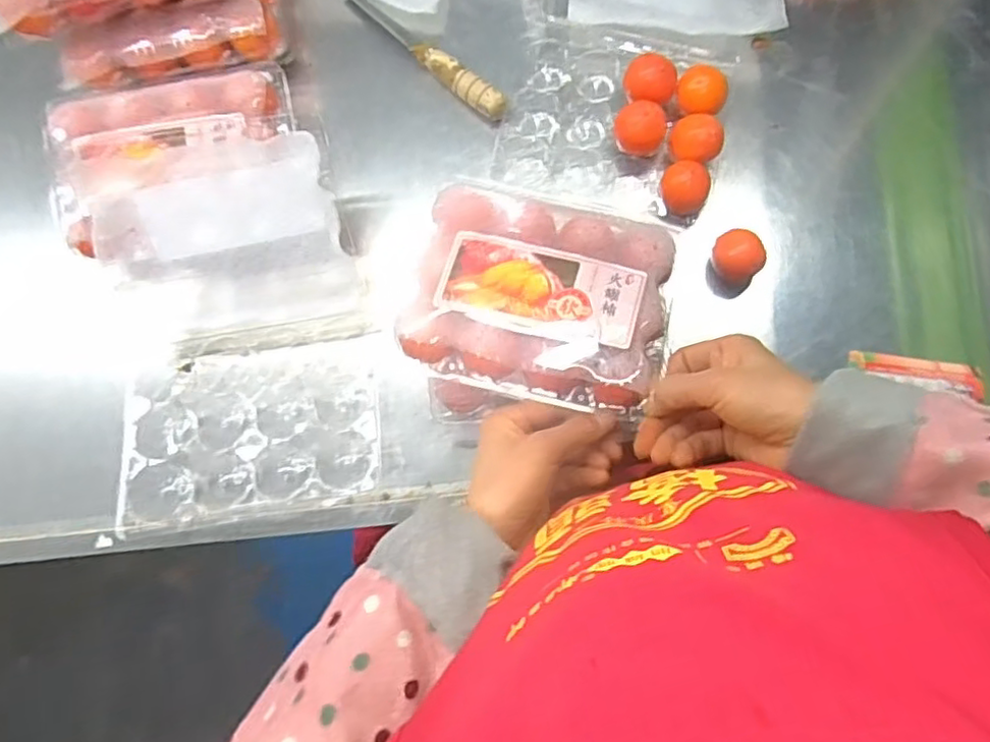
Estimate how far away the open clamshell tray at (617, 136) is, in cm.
57.8
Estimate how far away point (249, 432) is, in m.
0.51
